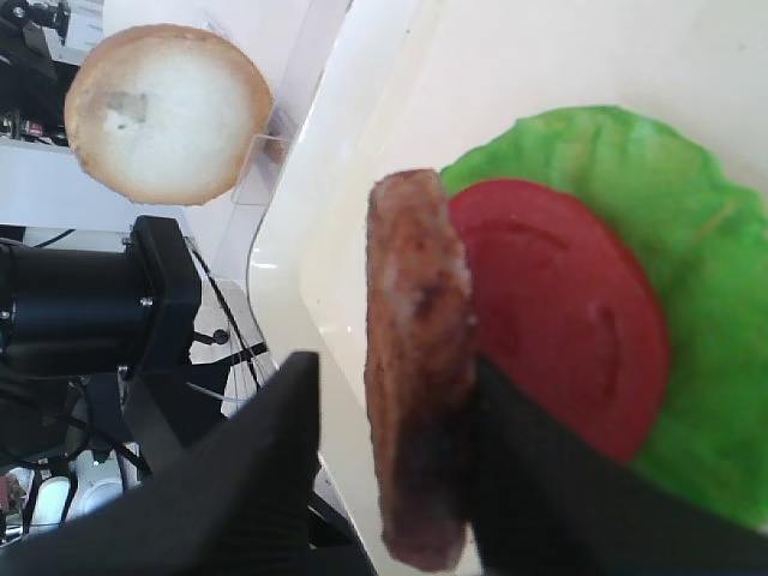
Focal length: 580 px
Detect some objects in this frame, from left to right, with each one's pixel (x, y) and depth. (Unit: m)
- white tray: [407, 84], 0.239 m
- red tomato slice: [628, 334], 0.129 m
- green lettuce leaf: [700, 237], 0.127 m

